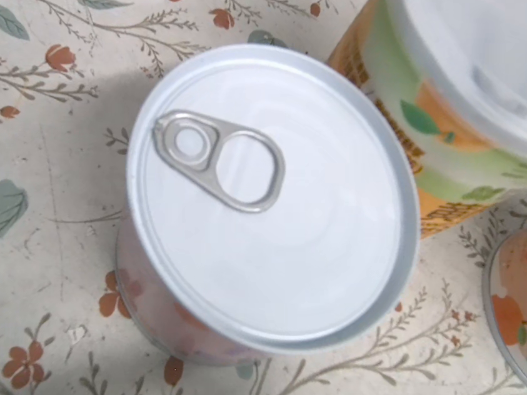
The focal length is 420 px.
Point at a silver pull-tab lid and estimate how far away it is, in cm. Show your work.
Location: (211, 133)
Endpoints: (153, 142), (282, 180)
Size in the image = sqrt((282 - 153)**2 + (180 - 142)**2) = 134 px
Real size ~ 3.3 cm
Depth = focal length * real size / size in the image = 420 * 3.3 / 134 = 10.3 cm
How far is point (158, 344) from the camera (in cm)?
14.0
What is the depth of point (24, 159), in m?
0.153
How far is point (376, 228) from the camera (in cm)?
10.6
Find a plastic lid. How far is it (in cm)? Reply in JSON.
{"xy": [515, 21], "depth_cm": 10.3}
